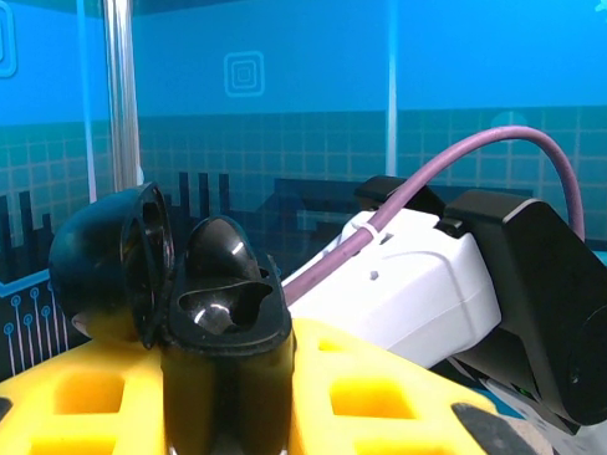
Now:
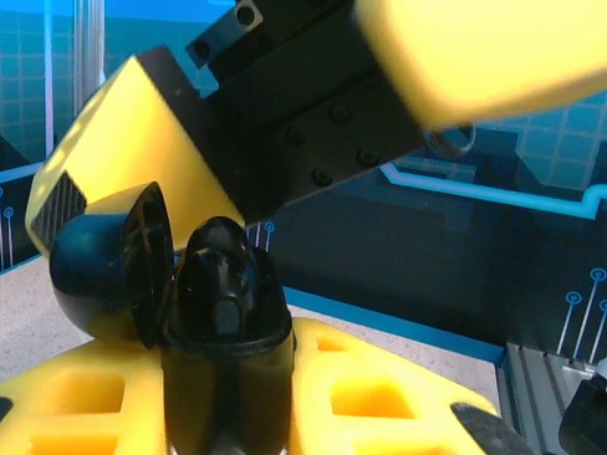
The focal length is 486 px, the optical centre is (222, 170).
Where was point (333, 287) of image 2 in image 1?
hidden
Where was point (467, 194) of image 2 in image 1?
hidden
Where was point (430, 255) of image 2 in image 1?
hidden
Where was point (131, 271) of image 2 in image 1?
on the gripper
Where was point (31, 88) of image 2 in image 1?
[77, 188]
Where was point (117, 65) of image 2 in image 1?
[151, 158]
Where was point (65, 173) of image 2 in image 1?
moved
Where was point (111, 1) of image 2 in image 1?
[142, 103]
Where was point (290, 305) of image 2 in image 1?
hidden
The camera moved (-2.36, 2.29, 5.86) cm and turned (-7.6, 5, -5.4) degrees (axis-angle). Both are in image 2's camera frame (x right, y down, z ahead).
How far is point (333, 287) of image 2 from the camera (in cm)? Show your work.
Match in image 1: hidden, so can't triangulate
Depth ≈ 77.0 cm
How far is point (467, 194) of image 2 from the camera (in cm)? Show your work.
Match in image 1: hidden, so can't triangulate
Depth ≈ 65.9 cm
